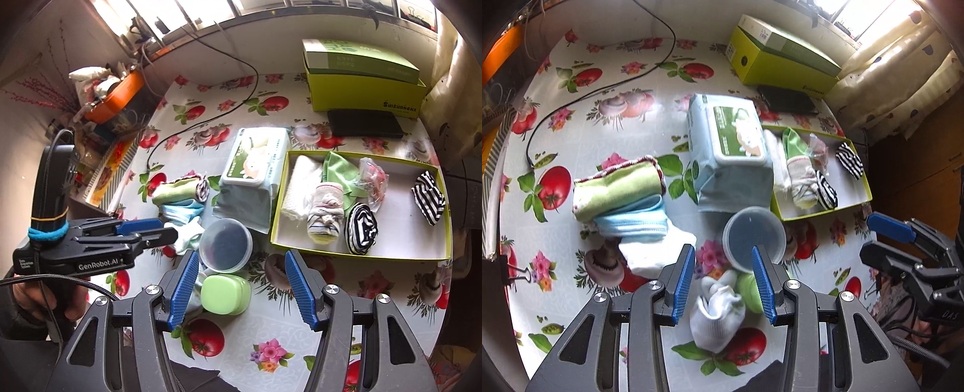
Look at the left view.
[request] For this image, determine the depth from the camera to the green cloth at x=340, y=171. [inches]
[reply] Maybe 9.7 in.
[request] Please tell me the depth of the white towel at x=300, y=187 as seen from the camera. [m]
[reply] Somewhere near 0.257 m.
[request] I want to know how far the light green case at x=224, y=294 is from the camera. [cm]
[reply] Estimated at 20.0 cm.
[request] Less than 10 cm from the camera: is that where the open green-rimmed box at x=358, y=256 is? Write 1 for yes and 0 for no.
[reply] 0
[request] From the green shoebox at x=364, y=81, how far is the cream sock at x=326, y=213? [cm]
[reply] 28.0 cm or so.
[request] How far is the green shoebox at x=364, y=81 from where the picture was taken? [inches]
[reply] Close to 9.3 in.
